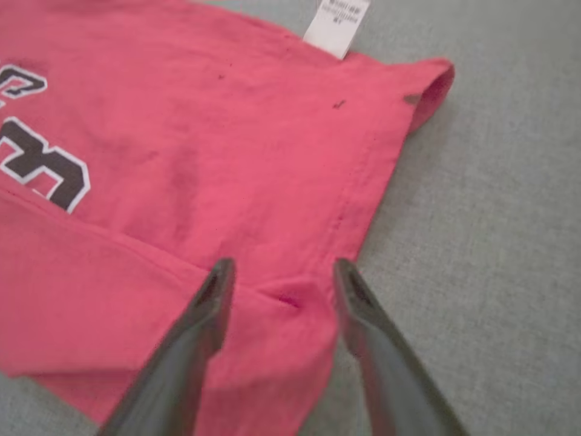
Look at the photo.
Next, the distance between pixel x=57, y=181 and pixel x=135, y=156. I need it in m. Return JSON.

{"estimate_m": 0.050}

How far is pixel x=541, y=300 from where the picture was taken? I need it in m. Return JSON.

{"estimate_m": 0.143}

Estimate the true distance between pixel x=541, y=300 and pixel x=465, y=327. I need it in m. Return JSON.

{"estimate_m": 0.044}

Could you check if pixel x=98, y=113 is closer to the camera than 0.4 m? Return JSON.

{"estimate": true}

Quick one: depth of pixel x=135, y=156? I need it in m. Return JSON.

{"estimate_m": 0.187}

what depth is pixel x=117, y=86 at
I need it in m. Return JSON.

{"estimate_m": 0.212}

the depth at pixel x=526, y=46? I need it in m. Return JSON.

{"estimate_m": 0.230}

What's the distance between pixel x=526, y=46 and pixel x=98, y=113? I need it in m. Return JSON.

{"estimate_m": 0.313}

